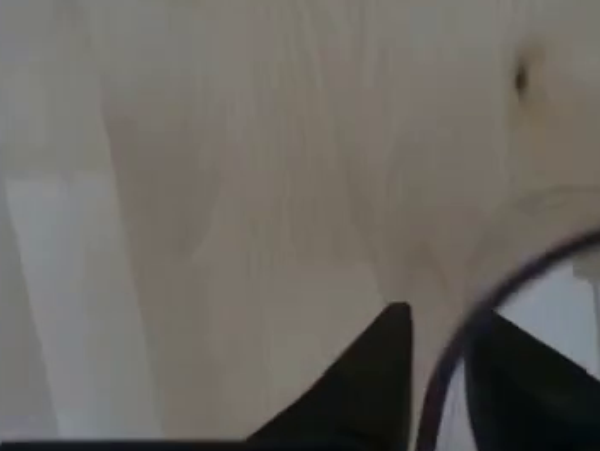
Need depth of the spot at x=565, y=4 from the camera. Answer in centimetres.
Roughly 14.9 centimetres from the viewpoint.
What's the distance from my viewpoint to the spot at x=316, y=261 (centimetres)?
It's about 18.4 centimetres away.
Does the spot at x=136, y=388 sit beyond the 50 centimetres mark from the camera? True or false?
false
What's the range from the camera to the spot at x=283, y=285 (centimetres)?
It's about 18.9 centimetres away.
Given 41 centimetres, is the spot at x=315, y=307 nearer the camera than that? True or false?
true
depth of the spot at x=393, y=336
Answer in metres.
Around 0.087 metres.
